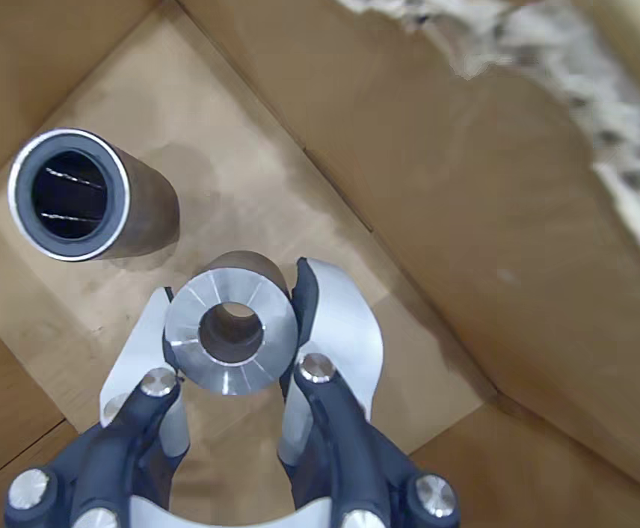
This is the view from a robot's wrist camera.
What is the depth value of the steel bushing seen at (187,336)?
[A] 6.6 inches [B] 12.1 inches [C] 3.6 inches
C
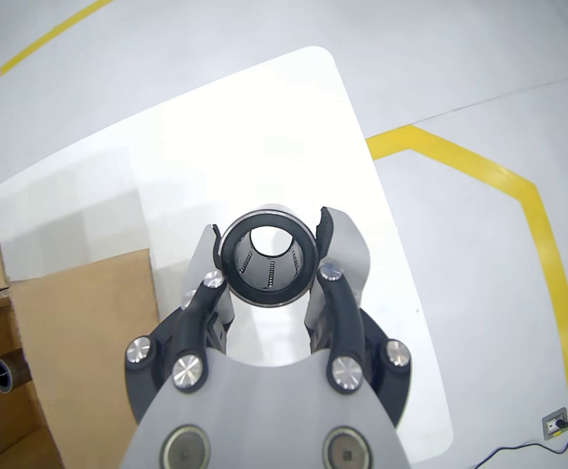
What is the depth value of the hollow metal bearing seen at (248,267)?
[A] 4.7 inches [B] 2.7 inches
A
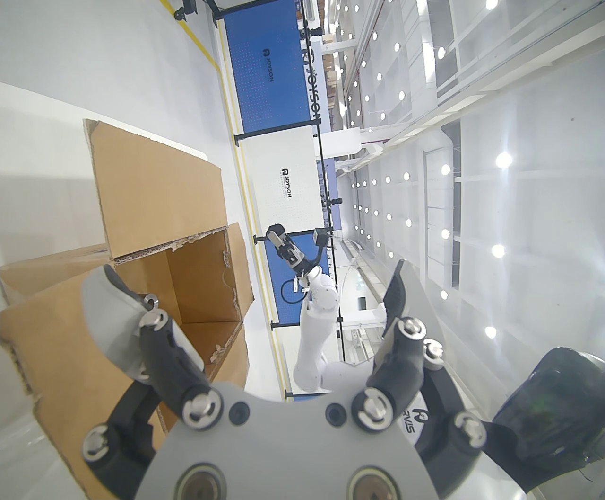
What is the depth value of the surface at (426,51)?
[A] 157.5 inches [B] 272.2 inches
A
